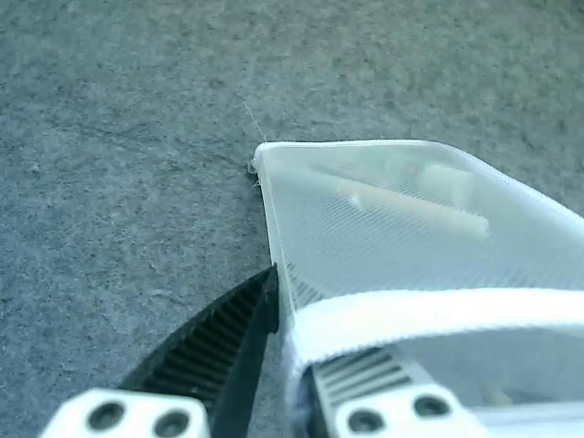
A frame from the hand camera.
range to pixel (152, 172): 27.7 cm
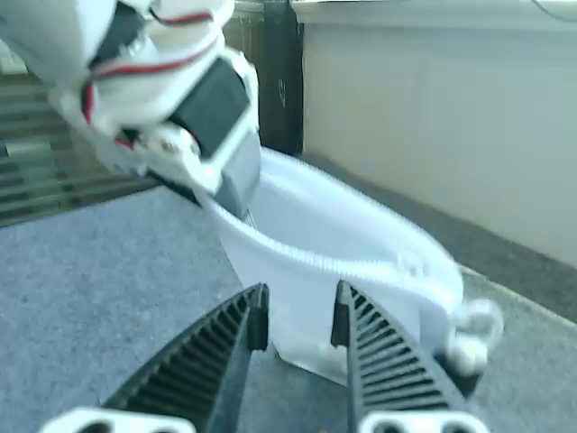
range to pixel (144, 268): 41.7 cm
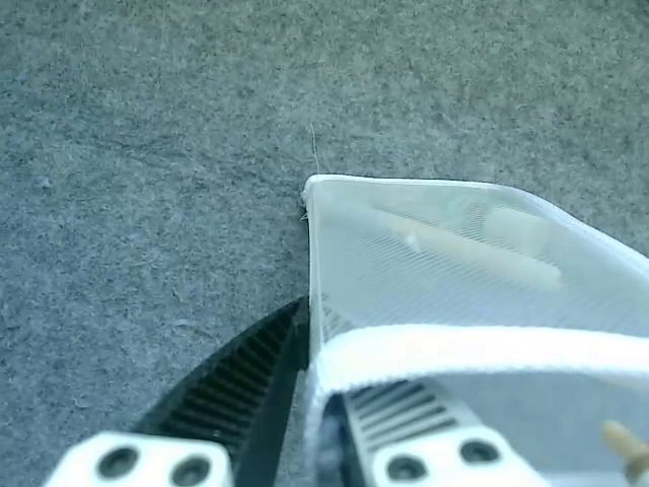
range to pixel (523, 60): 29.7 cm
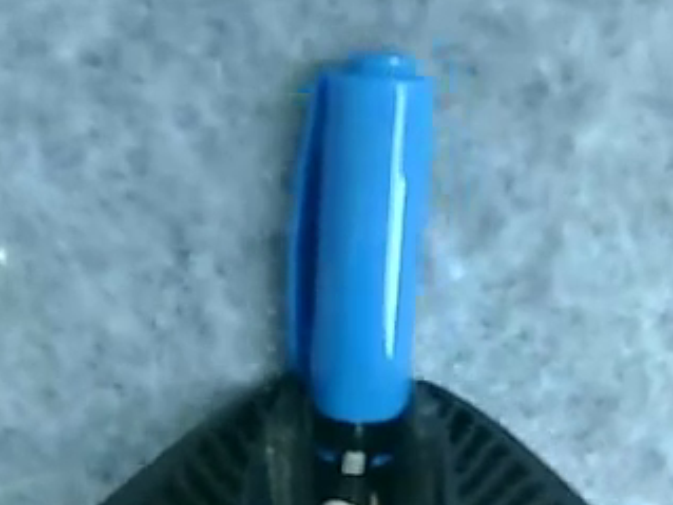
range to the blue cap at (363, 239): 12.0 cm
